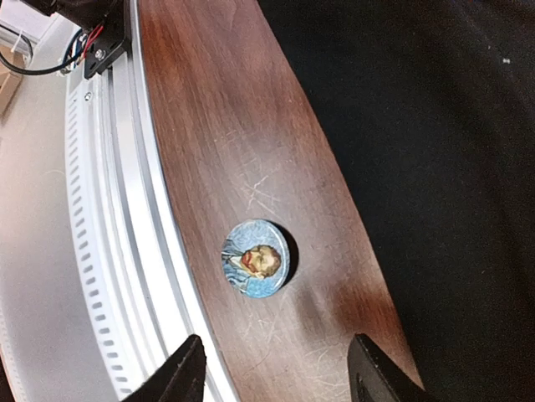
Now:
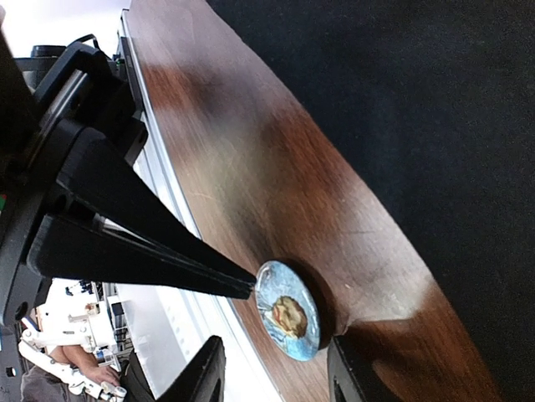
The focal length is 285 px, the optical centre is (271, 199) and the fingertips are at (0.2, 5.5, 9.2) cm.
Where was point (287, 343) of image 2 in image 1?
[248, 282]
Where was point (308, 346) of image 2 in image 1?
[273, 284]
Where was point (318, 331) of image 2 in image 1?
[287, 272]
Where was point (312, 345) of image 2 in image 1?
[277, 283]
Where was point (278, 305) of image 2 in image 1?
[253, 251]
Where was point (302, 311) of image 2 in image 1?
[278, 257]
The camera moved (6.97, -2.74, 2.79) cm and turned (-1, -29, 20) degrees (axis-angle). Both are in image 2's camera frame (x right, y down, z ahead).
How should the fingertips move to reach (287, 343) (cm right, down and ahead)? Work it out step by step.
Same point in image 1: (248, 282)
Lens distortion: large, but it mostly cancels out here
Without the rotation = (248, 282) rotated by (1, 29, -20) degrees = (431, 262)
Shift in x = 431 − 287 = 144 px
Pixels from centre = 431 − 271 = 160 px
Depth = (focal length × move right − pixels from centre × move ahead) ÷ shift = (285 × 6.97 − 160 × 2.79) ÷ 144 = (1986.45 − 446.4) ÷ 144 = 1540.05 ÷ 144 = 10.7 cm
Right of the camera ≈ 0.6 cm
Down from the camera ≈ 5.9 cm
From the fingertips = (right, down, depth) − fingertips = (0.6, 5.9, 10.7) − (0.2, 5.5, 9.2) = (0.4, 0.4, 1.5) cm
Would closing now pinch that exact spot? maybe
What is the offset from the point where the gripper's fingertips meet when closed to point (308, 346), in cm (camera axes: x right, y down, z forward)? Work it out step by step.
Same point in image 1: (273, 284)
Lens distortion: large, but it mostly cancels out here
Without the rotation = (273, 284) rotated by (1, 29, -20) degrees = (464, 258)
Shift in x = 464 − 308 = 156 px
Pixels from centre = 464 − 271 = 193 px
Depth = (focal length × move right − pixels from centre × move ahead) ÷ shift = (285 × 6.97 − 193 × 2.79) ÷ 156 = (1986.45 − 538.47) ÷ 156 = 1447.98 ÷ 156 = 9.3 cm
Right of the camera ≈ 1.3 cm
Down from the camera ≈ 5.3 cm
From the fingertips = (right, down, depth) − fingertips = (1.3, 5.3, 9.3) − (0.2, 5.5, 9.2) = (1.1, -0.2, 0.1) cm
Would closing now pinch that exact spot? yes
